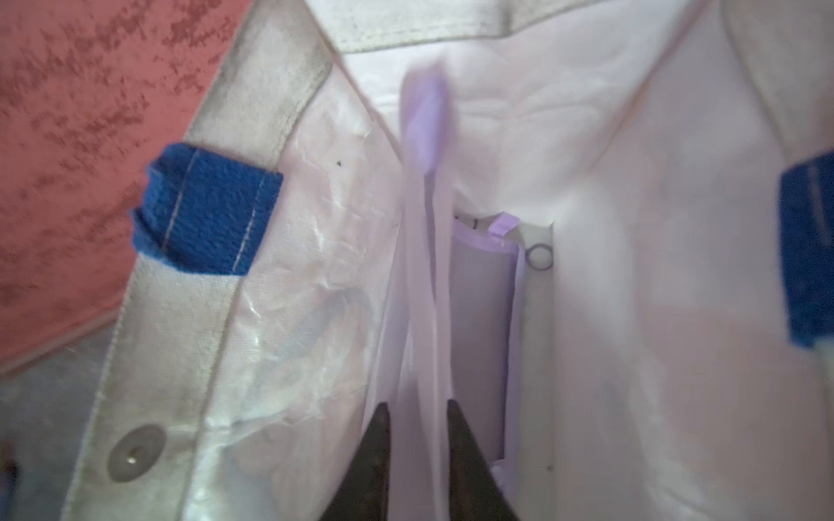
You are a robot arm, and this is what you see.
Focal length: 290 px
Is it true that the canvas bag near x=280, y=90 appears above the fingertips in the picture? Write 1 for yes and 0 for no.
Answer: 1
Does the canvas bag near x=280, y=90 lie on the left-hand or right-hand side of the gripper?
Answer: left
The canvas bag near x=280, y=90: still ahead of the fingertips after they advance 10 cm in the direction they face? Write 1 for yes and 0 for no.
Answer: 0
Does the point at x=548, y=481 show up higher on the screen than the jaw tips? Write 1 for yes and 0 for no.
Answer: 0
